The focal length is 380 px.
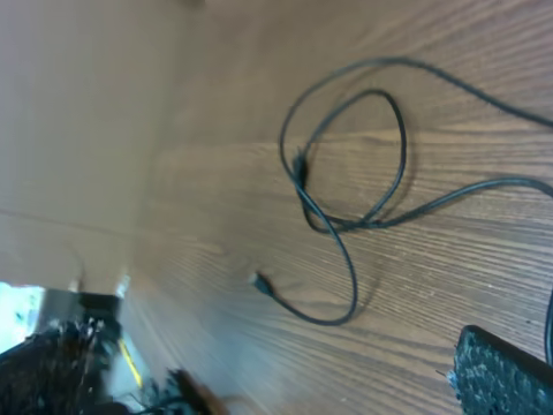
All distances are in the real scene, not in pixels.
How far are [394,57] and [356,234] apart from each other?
0.18m

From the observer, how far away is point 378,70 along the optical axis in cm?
37.5

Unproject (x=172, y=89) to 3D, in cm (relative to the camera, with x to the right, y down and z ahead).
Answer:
(-26.4, -29.9, 94.3)

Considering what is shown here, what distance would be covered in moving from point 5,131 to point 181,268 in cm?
49.8

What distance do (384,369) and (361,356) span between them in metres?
0.02

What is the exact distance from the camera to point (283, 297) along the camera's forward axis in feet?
1.36

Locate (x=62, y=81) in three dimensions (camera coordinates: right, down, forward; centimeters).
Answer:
(-47.3, -28.0, 81.9)

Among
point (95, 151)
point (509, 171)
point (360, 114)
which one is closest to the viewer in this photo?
point (509, 171)

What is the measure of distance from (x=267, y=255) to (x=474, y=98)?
275mm

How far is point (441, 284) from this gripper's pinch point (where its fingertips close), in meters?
0.22

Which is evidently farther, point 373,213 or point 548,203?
point 373,213

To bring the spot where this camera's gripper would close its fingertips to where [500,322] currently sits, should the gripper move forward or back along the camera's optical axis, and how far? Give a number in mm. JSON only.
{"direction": "forward", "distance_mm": 142}

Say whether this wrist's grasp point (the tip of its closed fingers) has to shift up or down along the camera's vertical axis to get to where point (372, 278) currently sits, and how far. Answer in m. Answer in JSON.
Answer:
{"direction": "down", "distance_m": 0.027}

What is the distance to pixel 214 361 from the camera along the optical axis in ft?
1.64

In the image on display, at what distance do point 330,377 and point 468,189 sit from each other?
0.20 metres

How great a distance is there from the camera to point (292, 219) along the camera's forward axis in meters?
0.43

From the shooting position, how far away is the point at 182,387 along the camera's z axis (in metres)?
0.52

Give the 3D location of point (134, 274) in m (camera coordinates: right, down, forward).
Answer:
(-0.326, 0.154, 0.855)

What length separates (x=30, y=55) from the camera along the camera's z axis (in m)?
0.78

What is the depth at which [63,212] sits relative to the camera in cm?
85.6

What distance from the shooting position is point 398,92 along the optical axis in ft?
1.14

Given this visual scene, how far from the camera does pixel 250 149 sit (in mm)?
550

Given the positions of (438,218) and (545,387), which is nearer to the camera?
(545,387)

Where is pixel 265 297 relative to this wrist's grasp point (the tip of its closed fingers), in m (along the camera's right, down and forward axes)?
(-0.012, 0.072, 0.346)

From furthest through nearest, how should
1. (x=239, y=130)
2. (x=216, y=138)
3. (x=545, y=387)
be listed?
(x=216, y=138)
(x=239, y=130)
(x=545, y=387)

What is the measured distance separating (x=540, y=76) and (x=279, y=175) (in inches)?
11.40

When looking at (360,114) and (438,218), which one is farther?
(360,114)
